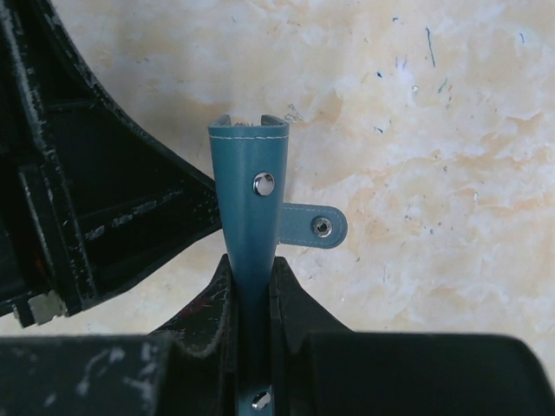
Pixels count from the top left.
[request] Quick one: depth of pixel (320,279)?
[reply] 24.6 cm
[request] What distance is pixel (147,47) from the camera at?
[reply] 21.2 cm
[request] Please report the distance between the lens and pixel (18,183).
[reply] 9.9 cm
[request] Am I right that pixel (446,308) is closer to the camera than pixel (100,180), or not? Yes or no?
[reply] No
[request] Estimate, in the real 3D scene, the distance from pixel (18,183) to pixel (202,243).
[reply] 13.6 cm
[request] how far is it pixel (147,47) to pixel (100,180)
[reply] 12.2 cm
[request] Not the pixel distance, the real one: how far is pixel (326,53) from pixel (446,308)?
[reply] 19.1 cm
